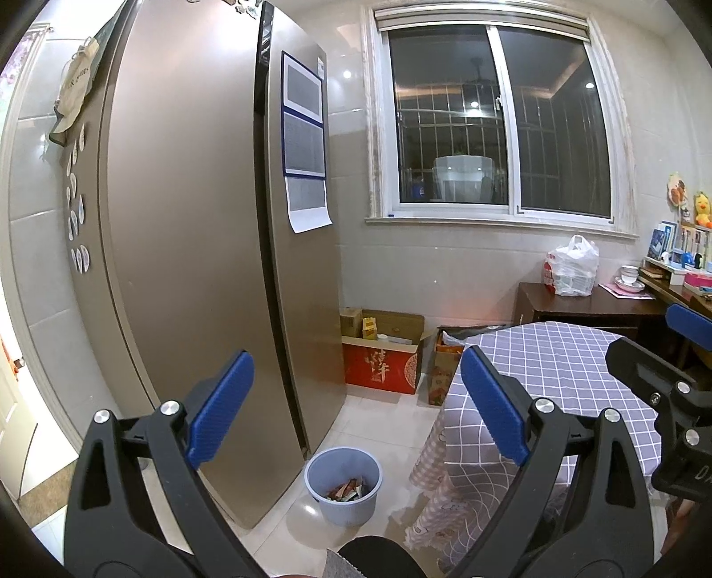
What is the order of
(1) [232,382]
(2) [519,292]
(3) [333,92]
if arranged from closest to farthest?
(1) [232,382] < (2) [519,292] < (3) [333,92]

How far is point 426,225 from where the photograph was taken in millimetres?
1418

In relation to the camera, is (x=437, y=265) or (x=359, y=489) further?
(x=437, y=265)

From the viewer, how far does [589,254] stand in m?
0.94

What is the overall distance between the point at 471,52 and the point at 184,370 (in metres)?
1.99

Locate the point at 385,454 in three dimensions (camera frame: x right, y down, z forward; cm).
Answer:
(12.1, 80.5, 104.7)

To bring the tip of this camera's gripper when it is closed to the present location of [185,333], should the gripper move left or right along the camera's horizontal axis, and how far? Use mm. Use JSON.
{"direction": "left", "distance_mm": 367}

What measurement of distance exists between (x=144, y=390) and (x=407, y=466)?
103.6 centimetres

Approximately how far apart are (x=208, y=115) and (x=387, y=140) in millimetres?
1170

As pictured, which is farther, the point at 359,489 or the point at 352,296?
the point at 352,296

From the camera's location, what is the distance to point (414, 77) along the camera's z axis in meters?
1.33

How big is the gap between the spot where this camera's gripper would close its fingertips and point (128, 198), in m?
0.49

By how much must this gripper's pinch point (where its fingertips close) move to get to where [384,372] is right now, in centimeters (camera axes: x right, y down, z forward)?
(14.4, 51.3, 134.7)

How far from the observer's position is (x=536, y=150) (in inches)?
46.77

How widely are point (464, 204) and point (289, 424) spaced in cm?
140.5

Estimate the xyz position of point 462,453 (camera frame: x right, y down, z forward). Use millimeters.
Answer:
(175, 300, 369)

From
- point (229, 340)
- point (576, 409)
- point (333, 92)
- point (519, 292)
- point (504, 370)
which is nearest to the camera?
point (576, 409)

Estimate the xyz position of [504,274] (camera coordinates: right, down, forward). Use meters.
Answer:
(0.778, -0.001, 1.325)

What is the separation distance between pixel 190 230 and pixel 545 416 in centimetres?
61.6

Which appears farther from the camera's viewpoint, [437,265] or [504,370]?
[437,265]

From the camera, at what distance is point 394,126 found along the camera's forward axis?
1.45 meters

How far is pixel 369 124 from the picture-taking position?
1.36 metres

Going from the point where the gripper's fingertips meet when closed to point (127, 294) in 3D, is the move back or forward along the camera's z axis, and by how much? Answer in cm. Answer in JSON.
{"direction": "forward", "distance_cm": 23.2}

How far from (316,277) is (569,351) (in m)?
0.88

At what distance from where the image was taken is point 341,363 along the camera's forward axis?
1351mm

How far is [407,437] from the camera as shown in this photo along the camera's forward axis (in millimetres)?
1142

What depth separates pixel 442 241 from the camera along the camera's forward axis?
140.8 centimetres
